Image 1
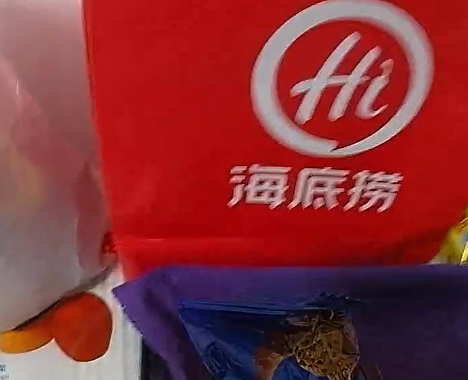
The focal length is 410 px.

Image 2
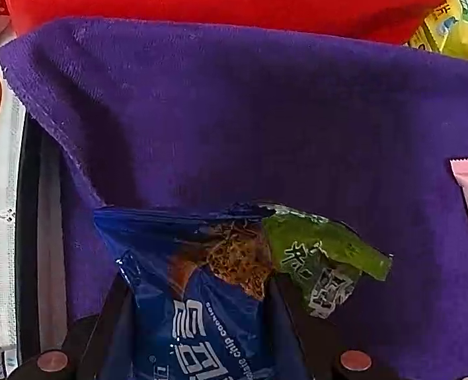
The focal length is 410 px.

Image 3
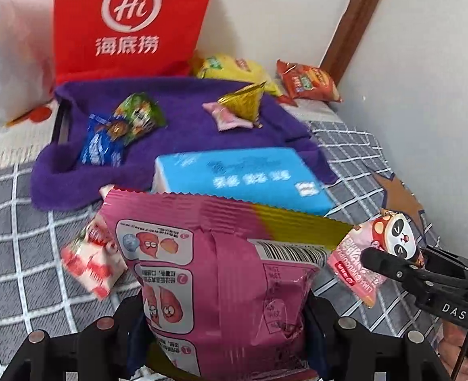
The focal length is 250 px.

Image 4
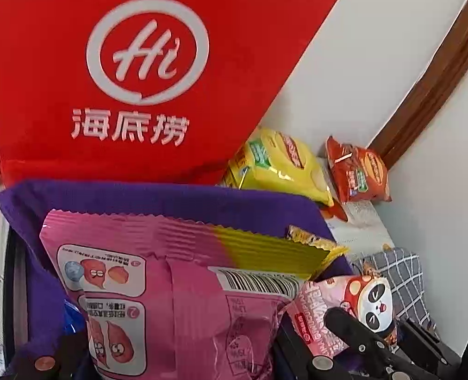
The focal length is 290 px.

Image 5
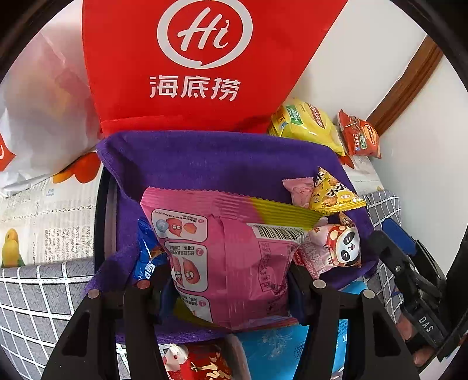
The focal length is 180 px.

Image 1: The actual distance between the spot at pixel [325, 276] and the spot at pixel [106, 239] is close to 15 cm.
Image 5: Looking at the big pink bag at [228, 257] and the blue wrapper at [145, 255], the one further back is the blue wrapper.
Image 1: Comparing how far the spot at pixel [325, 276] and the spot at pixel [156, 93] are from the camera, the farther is the spot at pixel [325, 276].
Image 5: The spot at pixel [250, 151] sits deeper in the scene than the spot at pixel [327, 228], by 6 cm.
